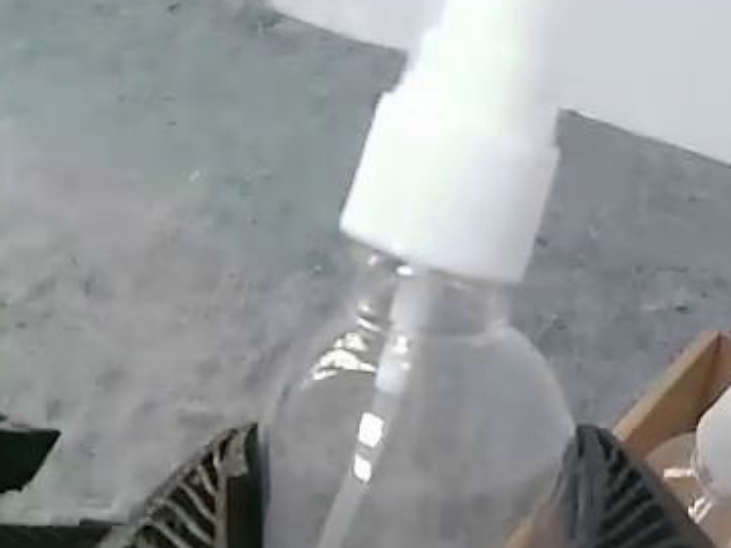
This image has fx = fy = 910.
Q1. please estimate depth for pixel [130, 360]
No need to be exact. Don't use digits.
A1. Three hundred sixty-seven millimetres

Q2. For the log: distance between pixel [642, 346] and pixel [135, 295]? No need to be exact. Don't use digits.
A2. Two hundred thirteen millimetres

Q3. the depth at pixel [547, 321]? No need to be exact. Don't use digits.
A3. Three hundred eighty-one millimetres

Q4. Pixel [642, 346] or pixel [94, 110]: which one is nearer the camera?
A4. Pixel [642, 346]

